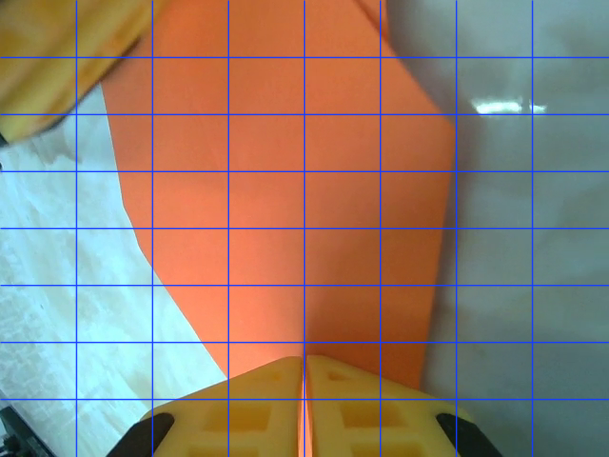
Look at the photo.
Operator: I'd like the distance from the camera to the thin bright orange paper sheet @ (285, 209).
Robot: 0.083m.
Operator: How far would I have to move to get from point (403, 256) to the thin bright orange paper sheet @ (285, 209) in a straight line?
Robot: 0.028m.
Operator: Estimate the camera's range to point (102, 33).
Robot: 0.077m.
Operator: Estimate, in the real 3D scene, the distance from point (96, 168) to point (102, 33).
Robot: 0.062m.
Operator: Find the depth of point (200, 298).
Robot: 0.114m.
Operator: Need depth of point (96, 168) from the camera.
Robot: 0.128m.
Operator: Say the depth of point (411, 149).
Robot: 0.062m.
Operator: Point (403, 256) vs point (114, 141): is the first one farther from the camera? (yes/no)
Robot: No.
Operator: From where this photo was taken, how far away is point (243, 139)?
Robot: 0.084m.
